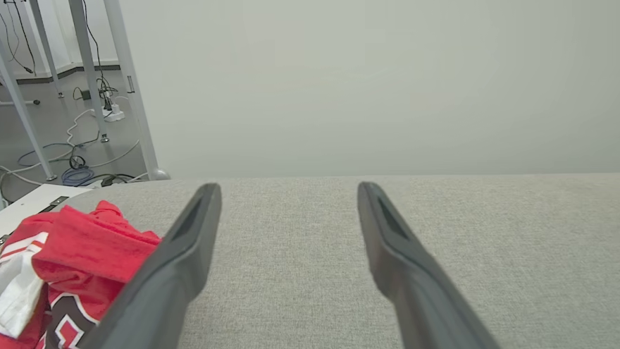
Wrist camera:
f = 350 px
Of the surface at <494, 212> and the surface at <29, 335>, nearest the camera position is the surface at <29, 335>.
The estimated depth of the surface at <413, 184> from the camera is forty-seven centimetres.
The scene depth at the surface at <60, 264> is nineteen centimetres.
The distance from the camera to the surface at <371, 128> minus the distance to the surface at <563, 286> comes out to forty centimetres.
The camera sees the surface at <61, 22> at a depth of two hundred thirty-nine centimetres.
